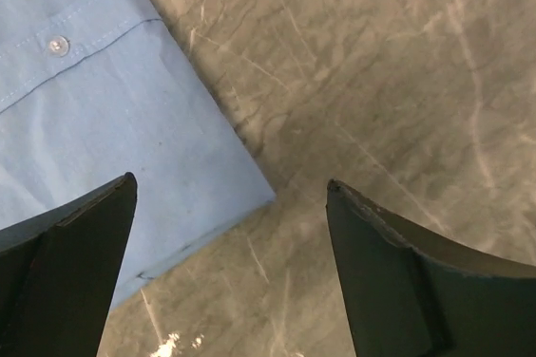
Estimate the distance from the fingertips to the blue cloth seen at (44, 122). approximately 0.128 m
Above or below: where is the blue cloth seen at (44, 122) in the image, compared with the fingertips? above
